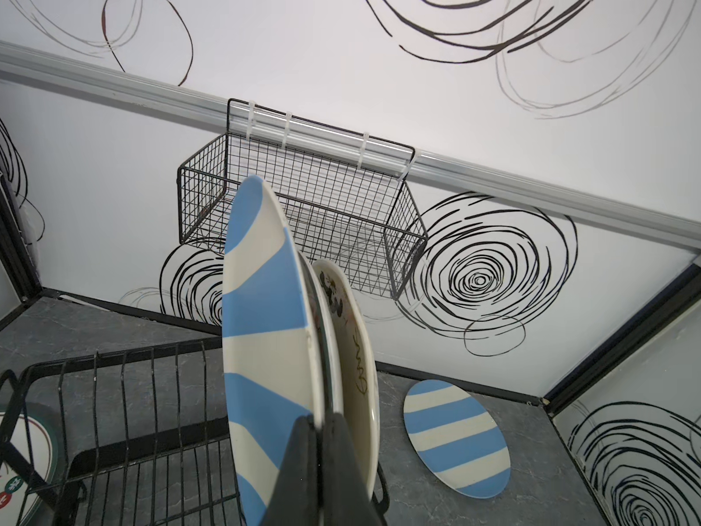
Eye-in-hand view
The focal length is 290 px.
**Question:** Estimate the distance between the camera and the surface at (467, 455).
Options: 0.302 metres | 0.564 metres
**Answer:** 0.564 metres

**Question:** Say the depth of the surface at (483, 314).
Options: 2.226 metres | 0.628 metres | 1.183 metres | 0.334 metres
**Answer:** 0.628 metres

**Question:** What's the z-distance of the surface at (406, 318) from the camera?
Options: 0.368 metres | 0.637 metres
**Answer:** 0.637 metres

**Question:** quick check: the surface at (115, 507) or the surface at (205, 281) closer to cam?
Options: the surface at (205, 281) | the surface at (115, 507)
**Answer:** the surface at (115, 507)

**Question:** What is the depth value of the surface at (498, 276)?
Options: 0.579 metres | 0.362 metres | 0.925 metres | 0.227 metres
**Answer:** 0.579 metres

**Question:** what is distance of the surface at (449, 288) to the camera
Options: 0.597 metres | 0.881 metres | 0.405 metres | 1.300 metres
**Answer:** 0.597 metres

